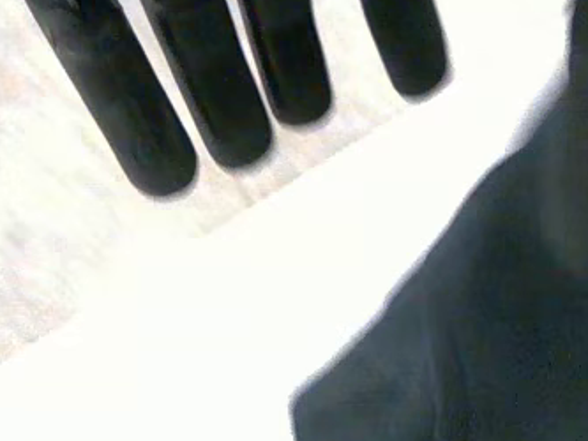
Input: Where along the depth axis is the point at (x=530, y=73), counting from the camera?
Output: 0.704 m.
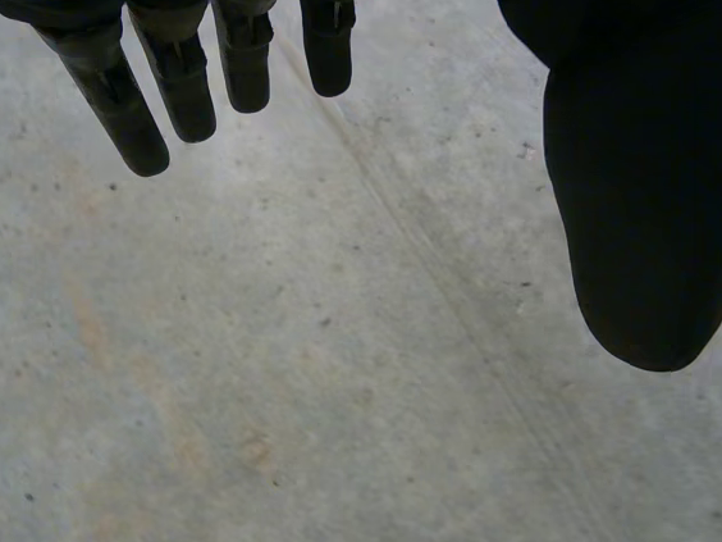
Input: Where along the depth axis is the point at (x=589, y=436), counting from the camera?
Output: 0.487 m.
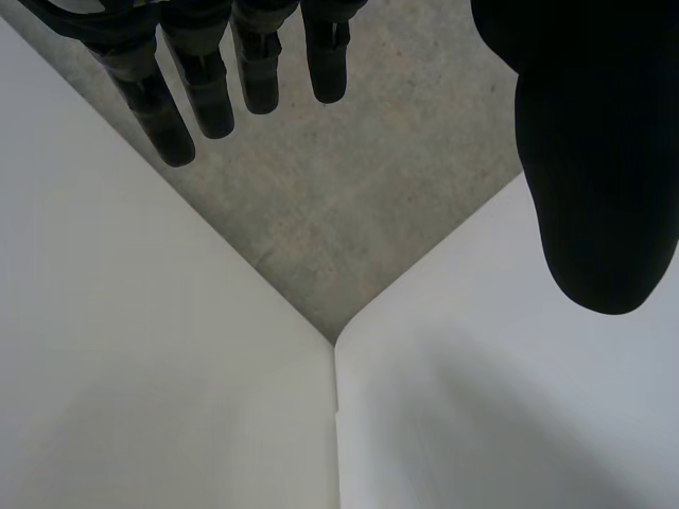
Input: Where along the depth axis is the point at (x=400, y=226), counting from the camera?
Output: 0.530 m.
